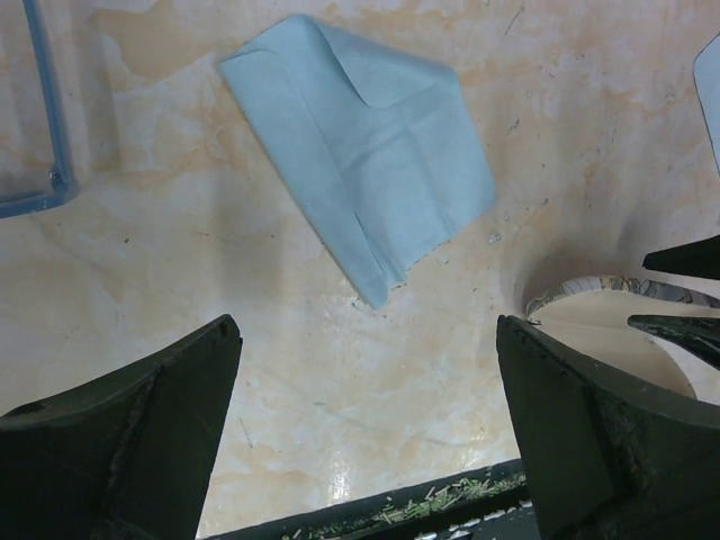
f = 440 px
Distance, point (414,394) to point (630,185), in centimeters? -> 21
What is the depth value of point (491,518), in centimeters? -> 32
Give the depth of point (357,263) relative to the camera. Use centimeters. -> 23
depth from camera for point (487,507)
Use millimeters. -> 328
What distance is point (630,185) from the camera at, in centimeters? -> 31
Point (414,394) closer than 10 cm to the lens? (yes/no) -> No
